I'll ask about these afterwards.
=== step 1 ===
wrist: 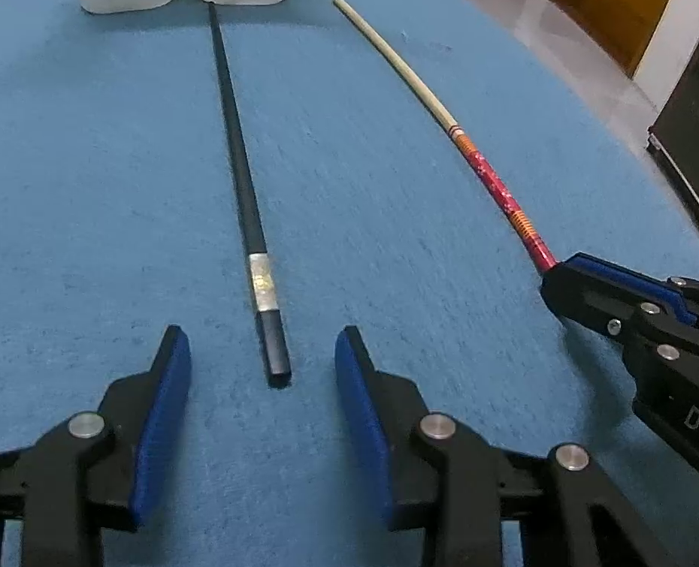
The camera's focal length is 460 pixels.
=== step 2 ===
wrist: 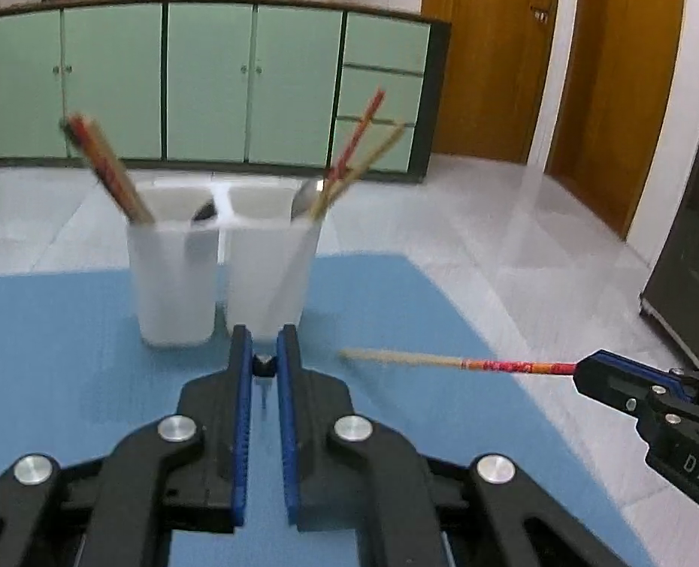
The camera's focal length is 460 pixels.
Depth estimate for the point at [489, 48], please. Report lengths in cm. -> 238.2 cm.
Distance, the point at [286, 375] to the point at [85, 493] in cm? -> 5.1 cm.
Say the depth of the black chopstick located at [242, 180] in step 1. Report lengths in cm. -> 16.0 cm.
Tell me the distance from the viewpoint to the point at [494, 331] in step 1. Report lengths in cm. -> 15.2 cm.
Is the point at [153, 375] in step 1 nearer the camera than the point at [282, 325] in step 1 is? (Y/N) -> Y.
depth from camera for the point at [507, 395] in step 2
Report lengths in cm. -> 39.2 cm.
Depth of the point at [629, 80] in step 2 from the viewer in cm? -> 208.0 cm.
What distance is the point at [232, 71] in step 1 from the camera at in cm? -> 20.4 cm.
